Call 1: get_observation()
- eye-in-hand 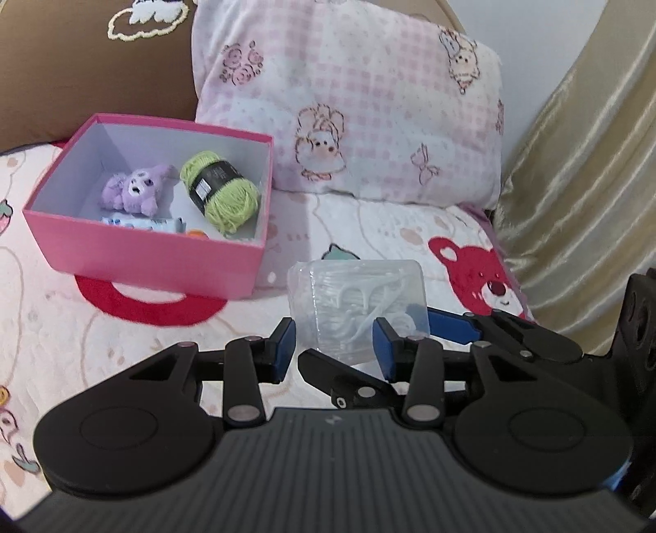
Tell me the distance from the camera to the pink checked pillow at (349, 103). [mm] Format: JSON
{"result_mm": 479}
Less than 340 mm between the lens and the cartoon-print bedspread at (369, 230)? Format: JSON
{"result": false}
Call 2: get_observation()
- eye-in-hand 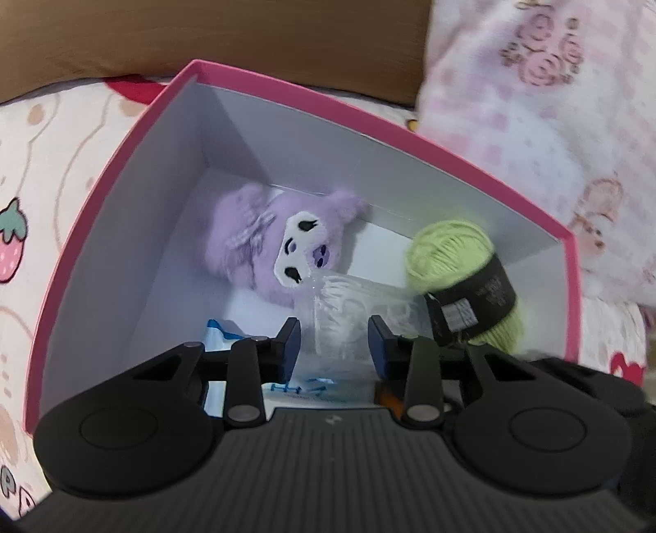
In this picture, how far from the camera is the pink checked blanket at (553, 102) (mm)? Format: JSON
{"result_mm": 172}
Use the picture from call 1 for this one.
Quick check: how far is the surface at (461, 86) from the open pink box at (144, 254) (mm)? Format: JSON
{"result_mm": 618}
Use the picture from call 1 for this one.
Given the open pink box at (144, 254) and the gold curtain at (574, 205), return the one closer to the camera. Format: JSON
{"result": "open pink box"}
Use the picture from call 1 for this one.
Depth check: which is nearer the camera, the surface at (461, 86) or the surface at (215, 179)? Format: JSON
{"result": "surface at (215, 179)"}
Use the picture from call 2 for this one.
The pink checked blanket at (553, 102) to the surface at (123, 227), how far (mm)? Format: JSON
{"result_mm": 304}
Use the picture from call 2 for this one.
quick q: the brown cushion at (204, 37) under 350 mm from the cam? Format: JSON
{"result": true}
